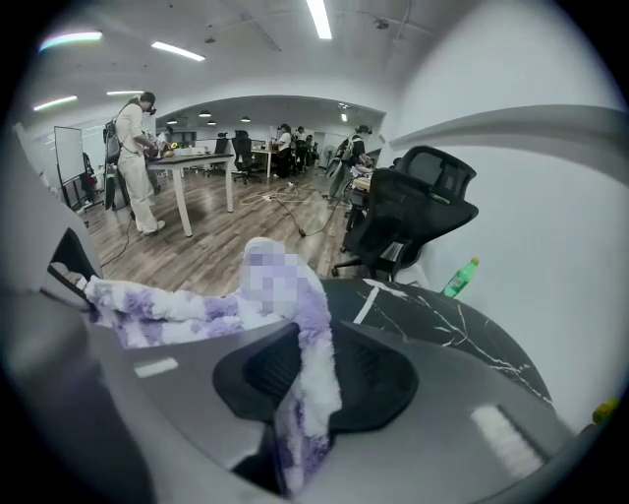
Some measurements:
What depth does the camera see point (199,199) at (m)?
1.99 metres or so.
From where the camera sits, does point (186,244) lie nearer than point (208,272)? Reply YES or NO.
NO
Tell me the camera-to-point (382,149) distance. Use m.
Approximately 2.79 metres.
